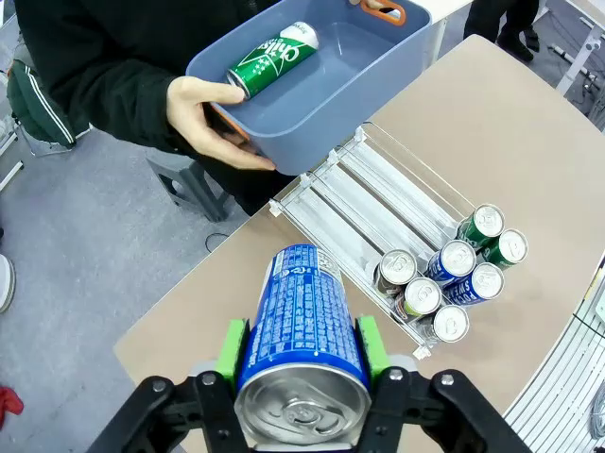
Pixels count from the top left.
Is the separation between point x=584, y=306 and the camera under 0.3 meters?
no

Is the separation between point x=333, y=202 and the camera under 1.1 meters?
yes

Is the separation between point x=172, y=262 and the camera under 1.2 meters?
no

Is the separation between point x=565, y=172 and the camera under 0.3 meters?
no

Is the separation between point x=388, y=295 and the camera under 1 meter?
yes

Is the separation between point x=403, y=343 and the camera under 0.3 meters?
no

